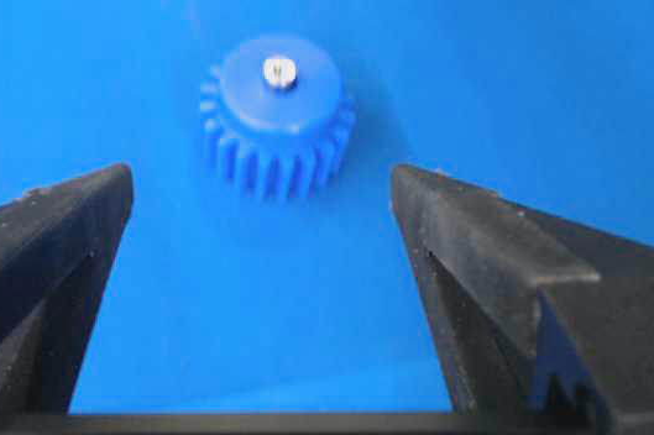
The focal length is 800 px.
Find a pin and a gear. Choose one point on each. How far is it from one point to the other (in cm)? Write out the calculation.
Pin: at (278, 73), depth ≈ 31.3 cm
Gear: at (278, 132), depth ≈ 30.5 cm
Offset in the image plane ≈ 2.3 cm
Depth offset = 31.3 − 30.5 = 0.8 cm
Distance = √(offset in the image plane² + depth offset²) = √(2.3² + 0.8²) = 2.4 cm
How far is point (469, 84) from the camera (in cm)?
38.1
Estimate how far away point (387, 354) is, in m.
0.304
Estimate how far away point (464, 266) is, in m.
0.119
